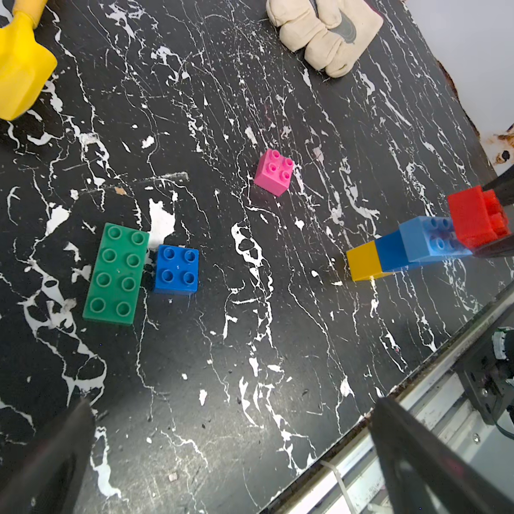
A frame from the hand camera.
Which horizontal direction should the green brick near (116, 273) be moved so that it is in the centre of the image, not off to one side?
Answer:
right
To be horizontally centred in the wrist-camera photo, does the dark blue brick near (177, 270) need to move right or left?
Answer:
right
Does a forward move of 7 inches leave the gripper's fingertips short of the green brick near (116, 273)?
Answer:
no
